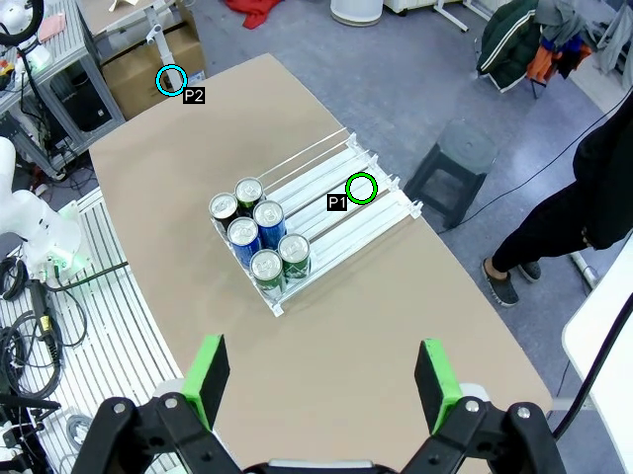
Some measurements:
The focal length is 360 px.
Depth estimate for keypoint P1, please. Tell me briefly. Somewhere near 0.775 m.
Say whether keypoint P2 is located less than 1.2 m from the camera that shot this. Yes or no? No
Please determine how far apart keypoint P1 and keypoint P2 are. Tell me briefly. Close to 1.564 m.
